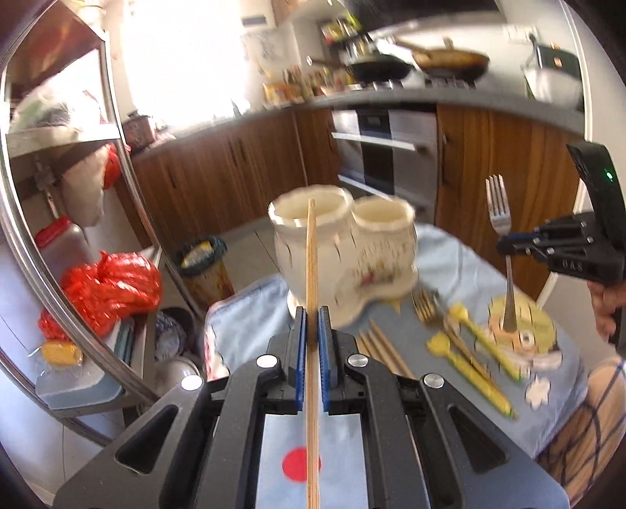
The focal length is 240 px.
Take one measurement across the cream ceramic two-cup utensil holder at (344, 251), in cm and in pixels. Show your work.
Actual span ≈ 15.1 cm
Edges: (336, 186), (359, 316)
Span in pixels = √((359 - 336)² + (316 - 186)²) = 132 px
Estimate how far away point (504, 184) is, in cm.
41.8
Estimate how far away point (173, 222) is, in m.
1.332
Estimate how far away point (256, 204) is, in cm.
153.6
